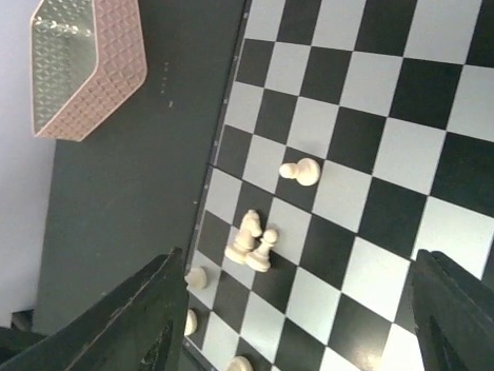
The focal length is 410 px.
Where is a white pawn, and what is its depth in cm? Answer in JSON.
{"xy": [304, 172], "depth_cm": 23.1}
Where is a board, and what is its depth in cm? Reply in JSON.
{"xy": [456, 104], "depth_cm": 19.0}
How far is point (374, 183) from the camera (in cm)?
21.3
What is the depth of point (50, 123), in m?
0.441
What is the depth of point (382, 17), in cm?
22.1
